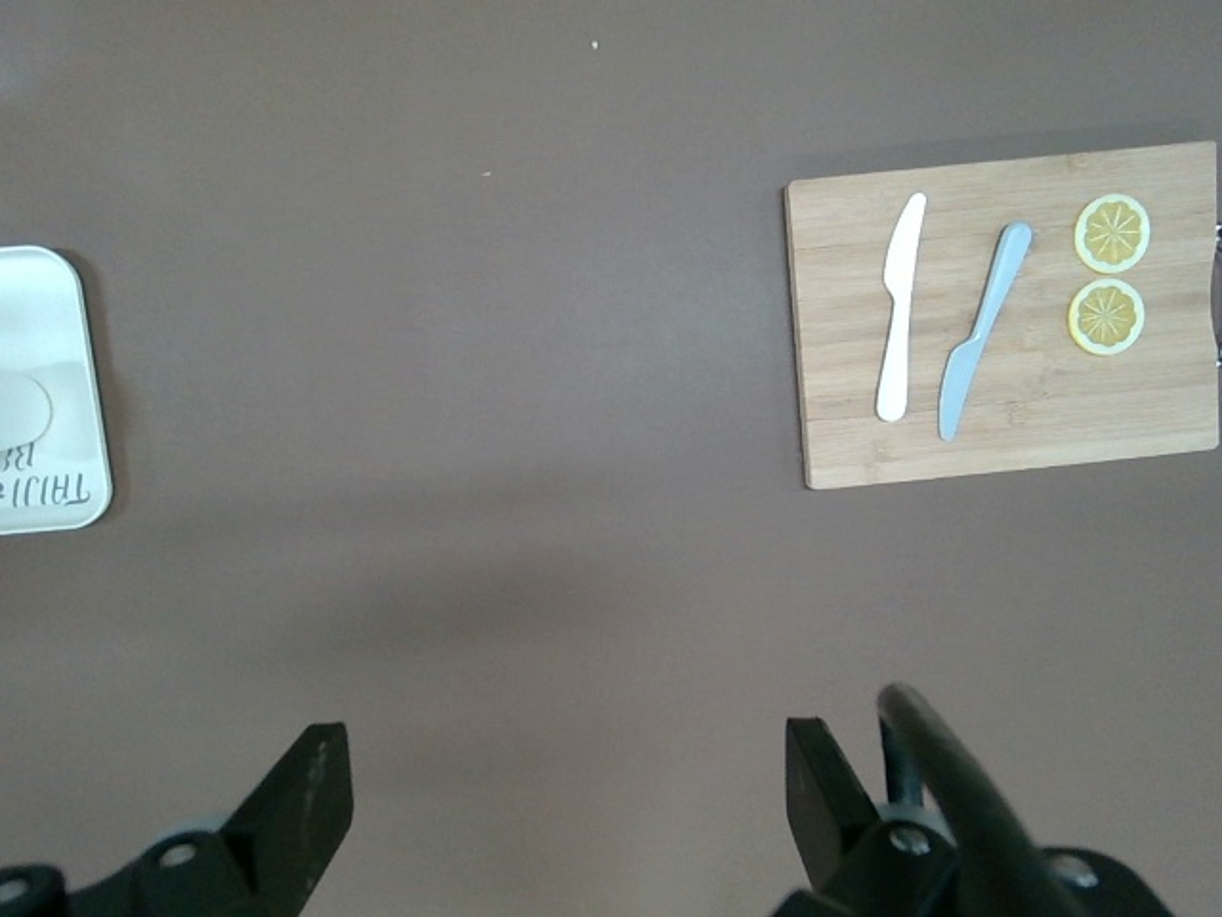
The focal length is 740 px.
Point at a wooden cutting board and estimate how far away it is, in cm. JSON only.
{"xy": [1051, 402], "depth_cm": 58.3}
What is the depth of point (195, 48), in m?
0.556
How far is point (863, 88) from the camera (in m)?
0.565
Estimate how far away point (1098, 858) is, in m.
0.096
